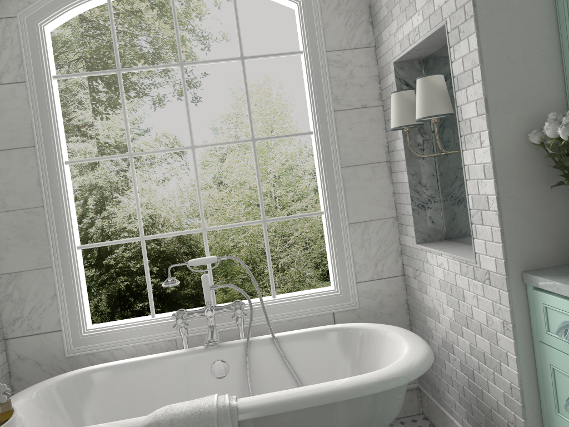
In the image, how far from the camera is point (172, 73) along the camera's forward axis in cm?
802

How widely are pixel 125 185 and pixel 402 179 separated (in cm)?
590

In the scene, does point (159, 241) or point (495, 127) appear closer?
point (495, 127)

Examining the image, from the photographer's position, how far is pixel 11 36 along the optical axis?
291cm

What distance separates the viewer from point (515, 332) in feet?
6.65

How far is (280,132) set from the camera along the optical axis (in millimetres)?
8242

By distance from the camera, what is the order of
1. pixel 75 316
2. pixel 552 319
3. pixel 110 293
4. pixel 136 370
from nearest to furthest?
pixel 552 319 → pixel 136 370 → pixel 75 316 → pixel 110 293

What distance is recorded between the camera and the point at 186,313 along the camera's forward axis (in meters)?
2.78

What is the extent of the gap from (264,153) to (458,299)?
5.98 metres

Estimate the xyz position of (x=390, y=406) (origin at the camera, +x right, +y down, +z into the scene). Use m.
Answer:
(0.48, 0.96, 2.22)

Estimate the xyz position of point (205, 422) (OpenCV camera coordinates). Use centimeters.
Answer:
(-31, 90, 194)

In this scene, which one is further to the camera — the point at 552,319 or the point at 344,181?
the point at 344,181

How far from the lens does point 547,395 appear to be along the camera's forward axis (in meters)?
1.97

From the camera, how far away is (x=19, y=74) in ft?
9.59

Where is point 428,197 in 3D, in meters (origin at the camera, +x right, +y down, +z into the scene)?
(0.86, 0.03, 2.94)

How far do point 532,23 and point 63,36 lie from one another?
7561 millimetres

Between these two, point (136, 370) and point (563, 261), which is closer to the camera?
point (563, 261)

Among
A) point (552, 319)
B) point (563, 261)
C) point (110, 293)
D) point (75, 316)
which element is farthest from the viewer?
point (110, 293)

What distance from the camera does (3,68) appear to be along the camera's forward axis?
291 centimetres

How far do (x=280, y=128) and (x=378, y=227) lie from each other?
207 inches

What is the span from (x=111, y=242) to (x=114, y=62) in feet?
18.7

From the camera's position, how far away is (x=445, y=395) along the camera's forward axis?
2817mm

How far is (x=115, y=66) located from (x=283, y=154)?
3.06m
